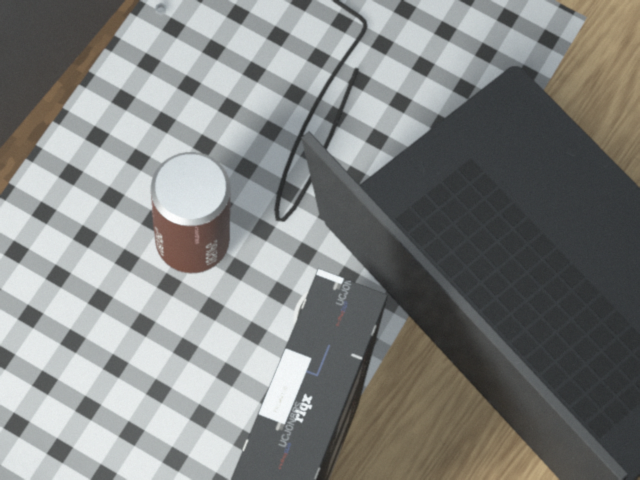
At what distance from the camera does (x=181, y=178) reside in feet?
4.767

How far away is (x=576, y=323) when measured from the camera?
154.3 cm

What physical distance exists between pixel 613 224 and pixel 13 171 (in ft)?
3.233

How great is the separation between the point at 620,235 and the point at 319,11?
35.1cm

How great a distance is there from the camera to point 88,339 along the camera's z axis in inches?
60.06

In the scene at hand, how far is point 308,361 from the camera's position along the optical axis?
48.46 inches

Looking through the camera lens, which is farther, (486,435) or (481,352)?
(486,435)

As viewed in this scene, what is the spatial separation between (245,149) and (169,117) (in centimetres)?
7.6

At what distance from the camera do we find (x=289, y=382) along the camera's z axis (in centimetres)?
122.4

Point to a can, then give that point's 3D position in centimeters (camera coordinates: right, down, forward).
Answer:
(191, 212), at (-10.5, -2.3, 144.3)

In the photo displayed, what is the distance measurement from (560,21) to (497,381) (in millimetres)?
418

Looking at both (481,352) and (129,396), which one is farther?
(129,396)

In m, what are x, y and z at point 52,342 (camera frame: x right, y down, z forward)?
(-0.231, 0.089, 1.523)

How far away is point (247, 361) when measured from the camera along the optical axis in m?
1.526

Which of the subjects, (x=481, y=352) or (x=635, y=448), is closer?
(x=481, y=352)

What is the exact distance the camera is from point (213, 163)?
1.460m

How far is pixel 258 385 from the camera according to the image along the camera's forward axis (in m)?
1.519

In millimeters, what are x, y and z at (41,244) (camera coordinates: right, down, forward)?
(-246, 4, 1555)
